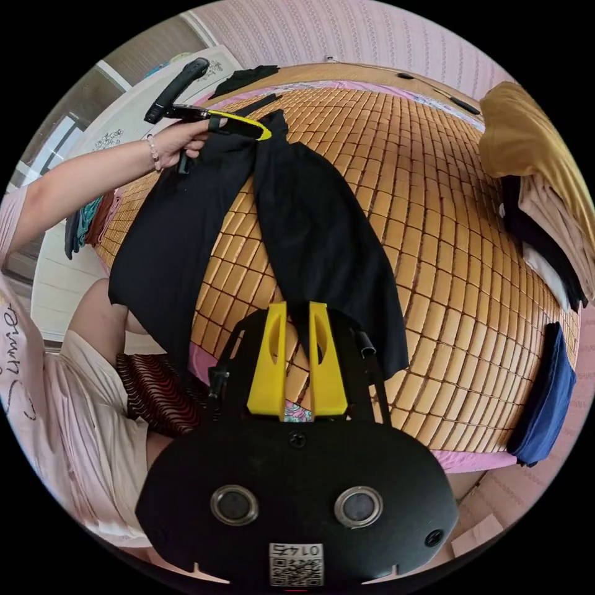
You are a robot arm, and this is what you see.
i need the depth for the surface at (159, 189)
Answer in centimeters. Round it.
23 cm or so.

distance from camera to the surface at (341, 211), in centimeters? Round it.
18 cm.

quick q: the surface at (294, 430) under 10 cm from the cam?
Yes

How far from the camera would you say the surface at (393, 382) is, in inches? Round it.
6 in from the camera.

